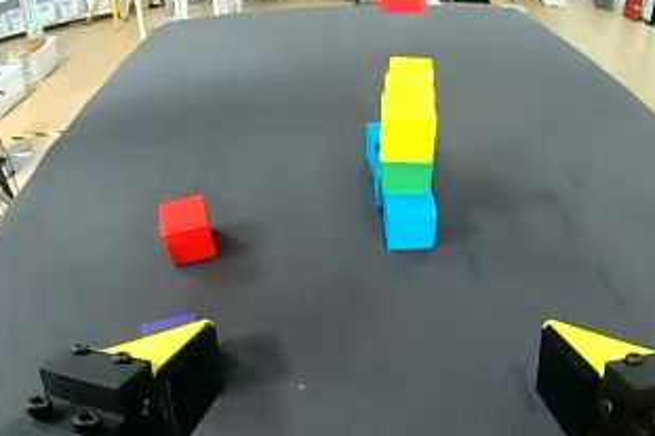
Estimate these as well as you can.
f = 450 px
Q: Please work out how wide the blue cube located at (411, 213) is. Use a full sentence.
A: A gripper closing on the blue cube located at (411, 213) needs an opening of about 0.032 meters.
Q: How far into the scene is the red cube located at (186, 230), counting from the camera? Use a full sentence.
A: Judging by eye, the red cube located at (186, 230) is 0.246 meters from the camera.
